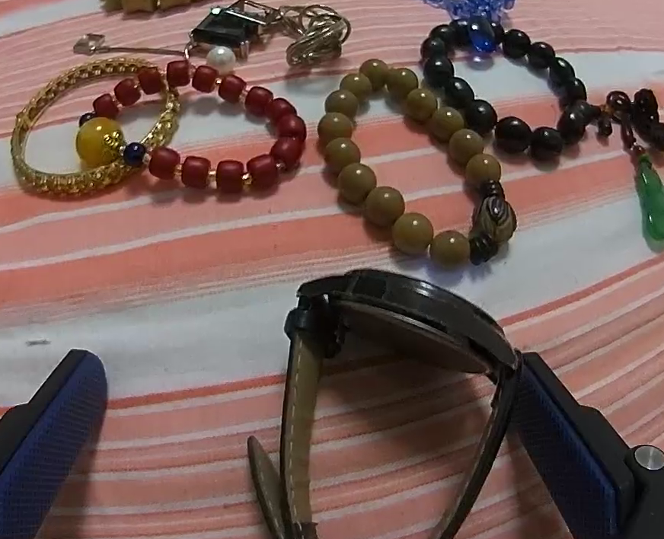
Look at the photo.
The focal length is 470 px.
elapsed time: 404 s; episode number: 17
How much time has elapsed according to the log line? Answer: 404 s
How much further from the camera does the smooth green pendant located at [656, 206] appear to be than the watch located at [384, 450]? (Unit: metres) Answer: 0.036
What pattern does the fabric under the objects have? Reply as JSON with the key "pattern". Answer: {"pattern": "striped"}
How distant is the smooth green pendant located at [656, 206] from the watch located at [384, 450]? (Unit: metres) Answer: 0.130
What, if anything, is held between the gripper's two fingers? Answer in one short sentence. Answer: The gripper does not appear to be holding anything.
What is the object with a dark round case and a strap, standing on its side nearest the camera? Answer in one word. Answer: Watch
